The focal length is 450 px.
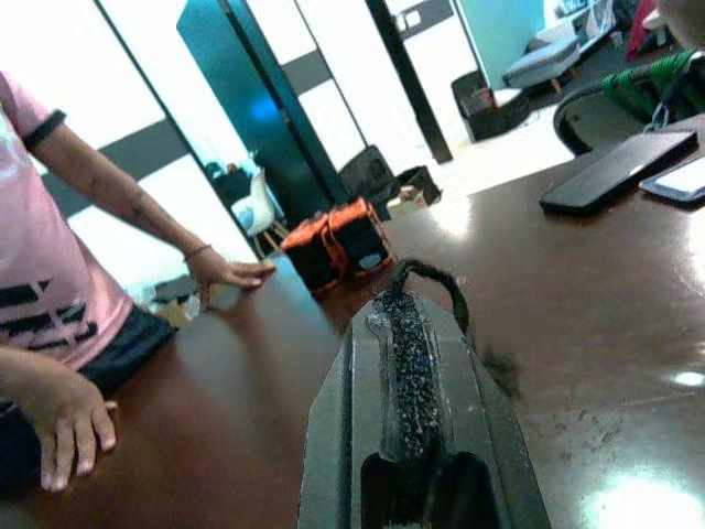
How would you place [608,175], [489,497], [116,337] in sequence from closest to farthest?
[489,497] → [608,175] → [116,337]

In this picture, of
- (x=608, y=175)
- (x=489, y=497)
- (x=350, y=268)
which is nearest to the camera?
(x=489, y=497)

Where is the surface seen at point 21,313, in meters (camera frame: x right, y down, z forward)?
(-0.508, 0.078, 0.695)

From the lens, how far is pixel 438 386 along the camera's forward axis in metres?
0.076

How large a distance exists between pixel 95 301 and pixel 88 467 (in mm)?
353

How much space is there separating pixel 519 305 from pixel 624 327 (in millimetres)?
87

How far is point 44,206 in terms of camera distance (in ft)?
2.354

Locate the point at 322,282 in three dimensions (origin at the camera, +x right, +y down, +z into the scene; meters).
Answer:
(-0.039, 0.027, 0.617)

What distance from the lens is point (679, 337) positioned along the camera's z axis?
0.262 meters

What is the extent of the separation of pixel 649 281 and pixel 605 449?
0.145 metres

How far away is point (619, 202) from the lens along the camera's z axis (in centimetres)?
42.4

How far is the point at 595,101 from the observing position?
2.591 feet

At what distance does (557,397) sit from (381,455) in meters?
0.241

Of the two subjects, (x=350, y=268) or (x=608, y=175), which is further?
(x=350, y=268)

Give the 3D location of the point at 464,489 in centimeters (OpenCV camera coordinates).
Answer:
(1.6, 3.3, 6.5)

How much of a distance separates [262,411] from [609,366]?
0.294 metres

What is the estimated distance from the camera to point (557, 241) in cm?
42.0

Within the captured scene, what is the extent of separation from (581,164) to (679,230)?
0.707 feet

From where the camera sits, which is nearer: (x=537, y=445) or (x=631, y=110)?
(x=537, y=445)

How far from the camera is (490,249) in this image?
474mm

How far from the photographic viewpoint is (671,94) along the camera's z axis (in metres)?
0.669

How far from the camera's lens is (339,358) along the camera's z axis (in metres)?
0.084

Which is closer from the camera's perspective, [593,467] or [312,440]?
[312,440]
